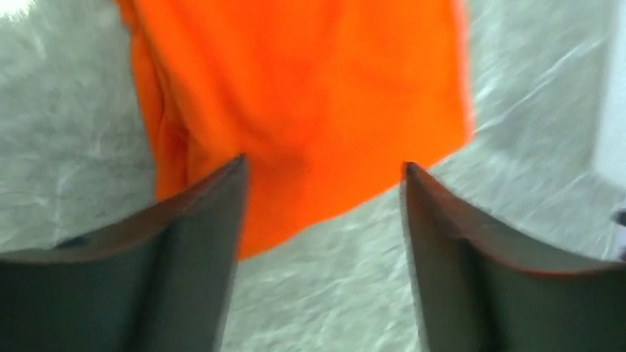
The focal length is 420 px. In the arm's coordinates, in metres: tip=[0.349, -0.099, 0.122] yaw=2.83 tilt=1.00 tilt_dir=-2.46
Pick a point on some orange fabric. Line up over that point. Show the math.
Orange fabric: pixel (289, 3)
Where the gripper would land: (218, 138)
Error right in the picture ≈ 0.040 m
Error up in the picture ≈ 0.072 m
Picture right, in the arm's axes = (cos(yaw), sin(yaw)) = (cos(2.83), sin(2.83)) = (-0.952, 0.307)
Picture up, in the arm's axes = (-sin(yaw), cos(yaw)) = (-0.307, -0.952)
Move = error right · picture right + error up · picture up = 0.040 · (-0.952, 0.307) + 0.072 · (-0.307, -0.952) = (-0.060, -0.056) m
New position = tip + move = (0.349, -0.099) + (-0.060, -0.056) = (0.289, -0.155) m
Length of the move = √((-0.060)² + (-0.056)²) = 0.082 m
Lined up to begin with (within 0.02 m)? 0.082 ≥ 0.02, so no
